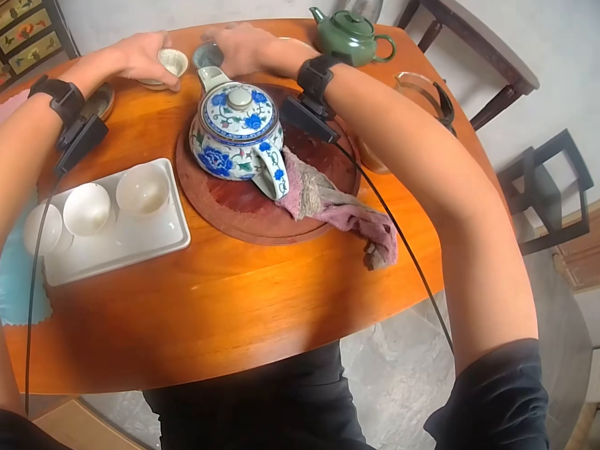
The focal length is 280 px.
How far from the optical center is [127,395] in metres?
0.770

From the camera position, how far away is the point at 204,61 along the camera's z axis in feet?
1.227

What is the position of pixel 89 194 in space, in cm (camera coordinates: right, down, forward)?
(-23.4, -3.4, 24.8)

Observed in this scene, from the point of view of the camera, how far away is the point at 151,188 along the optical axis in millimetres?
299

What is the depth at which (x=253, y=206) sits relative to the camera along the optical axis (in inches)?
13.19

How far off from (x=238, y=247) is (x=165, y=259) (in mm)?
91

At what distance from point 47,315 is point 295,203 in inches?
14.05

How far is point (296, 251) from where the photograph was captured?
0.351m

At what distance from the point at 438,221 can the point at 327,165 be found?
0.625ft

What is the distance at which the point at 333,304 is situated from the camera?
0.343 metres

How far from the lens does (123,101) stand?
13.84 inches

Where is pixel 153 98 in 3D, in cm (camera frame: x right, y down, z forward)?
(-22.4, -20.4, 36.5)

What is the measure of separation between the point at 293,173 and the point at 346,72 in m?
0.142

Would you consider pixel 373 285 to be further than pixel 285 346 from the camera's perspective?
Yes

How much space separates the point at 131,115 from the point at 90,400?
1.098 meters

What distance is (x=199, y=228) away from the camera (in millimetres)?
329

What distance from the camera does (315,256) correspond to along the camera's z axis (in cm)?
35.5

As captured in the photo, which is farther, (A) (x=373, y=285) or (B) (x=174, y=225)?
(A) (x=373, y=285)

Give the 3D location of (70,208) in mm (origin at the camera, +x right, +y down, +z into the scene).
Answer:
(-256, -18, 237)

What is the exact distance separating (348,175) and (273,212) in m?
0.119
